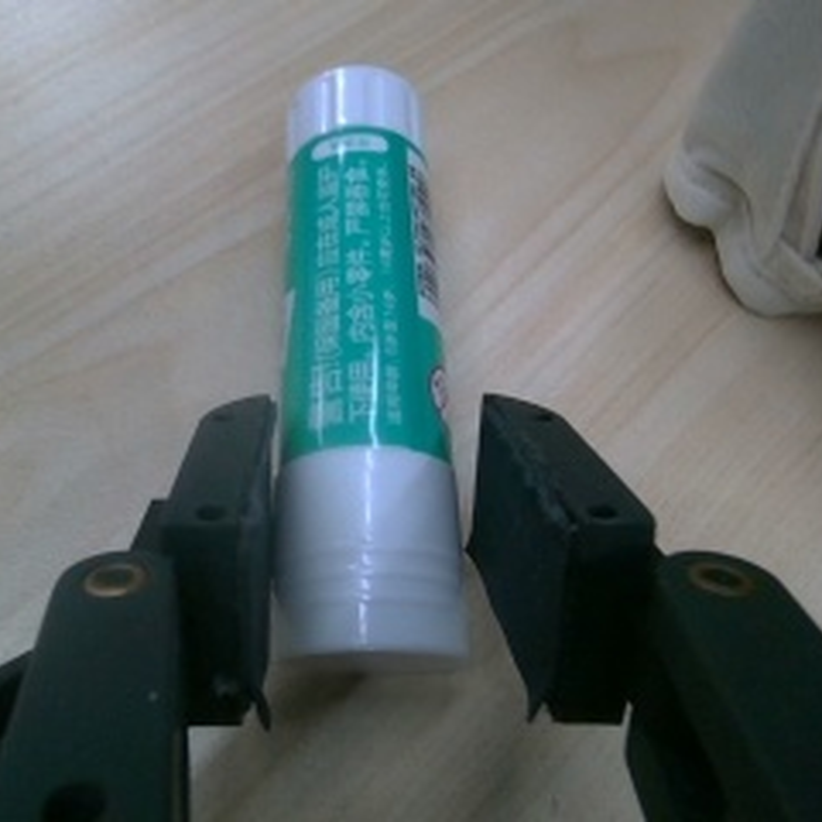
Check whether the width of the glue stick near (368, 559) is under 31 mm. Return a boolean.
True
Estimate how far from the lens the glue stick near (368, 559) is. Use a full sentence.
In this image, the depth of the glue stick near (368, 559) is roughly 84 mm.
